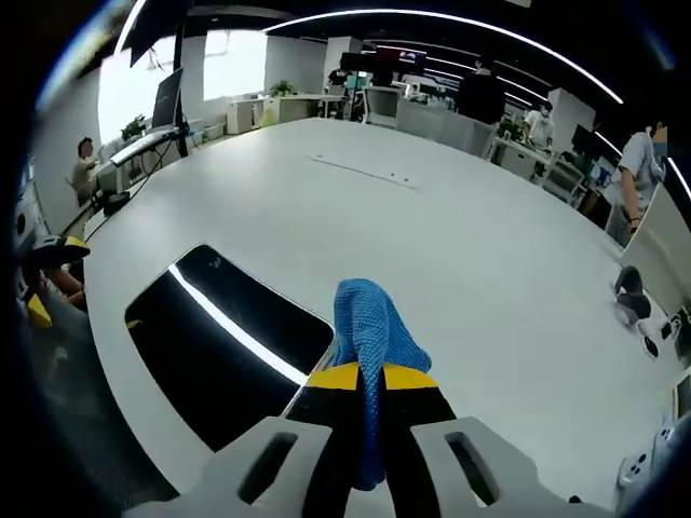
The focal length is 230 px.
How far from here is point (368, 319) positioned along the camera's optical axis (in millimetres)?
121

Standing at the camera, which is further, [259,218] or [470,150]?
[470,150]

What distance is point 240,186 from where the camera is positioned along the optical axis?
0.391 meters

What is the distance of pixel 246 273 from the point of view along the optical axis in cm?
23.2

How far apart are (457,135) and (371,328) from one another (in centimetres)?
130.2

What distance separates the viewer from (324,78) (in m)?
4.757

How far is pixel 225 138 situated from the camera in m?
3.452

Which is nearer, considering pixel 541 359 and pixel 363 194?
pixel 541 359

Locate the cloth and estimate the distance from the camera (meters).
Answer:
[370, 328], 0.116 meters

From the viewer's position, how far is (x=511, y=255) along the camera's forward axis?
1.054ft

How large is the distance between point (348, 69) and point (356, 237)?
4.181m

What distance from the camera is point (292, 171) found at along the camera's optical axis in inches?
17.88

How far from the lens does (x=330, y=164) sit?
0.503 m

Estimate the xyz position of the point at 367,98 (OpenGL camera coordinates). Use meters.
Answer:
(0.082, 1.494, -1.692)

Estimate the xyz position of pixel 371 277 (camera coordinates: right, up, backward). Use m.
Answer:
(0.015, -0.018, -0.253)

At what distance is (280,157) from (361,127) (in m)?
0.547

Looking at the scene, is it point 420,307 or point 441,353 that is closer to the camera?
point 441,353

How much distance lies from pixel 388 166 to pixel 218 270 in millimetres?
451

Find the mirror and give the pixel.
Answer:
(220,344)
